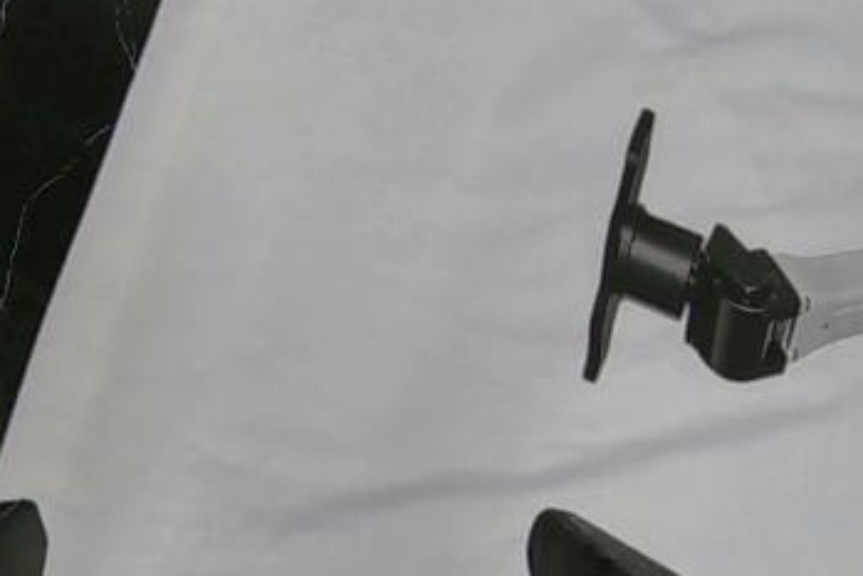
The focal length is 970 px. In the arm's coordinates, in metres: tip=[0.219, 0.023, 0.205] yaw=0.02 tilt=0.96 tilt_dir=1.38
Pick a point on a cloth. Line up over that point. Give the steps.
Cloth: pixel (302, 416)
Spot straight below the gripper: (127, 494)
Error right in the image: about 0.064 m
Error up in the image: about 0.029 m
Image right, in the arm's axes = (cos(yaw), sin(yaw)) = (cos(0.02), sin(0.02)) = (1.000, 0.020)
Image up, in the arm's axes = (-sin(yaw), cos(yaw)) = (-0.020, 1.000)
Move = error right * image right + error up * image up = 0.064 * (1.000, 0.020) + 0.029 * (-0.020, 1.000) = (0.063, 0.030) m
Target = tip + move = (0.219, 0.023) + (0.063, 0.030) = (0.282, 0.053) m
Length of the move = sqrt(0.063^2 + 0.030^2) = 0.070 m
Lined up before the move (within 0.02 m)? 0.070 >= 0.02, so no
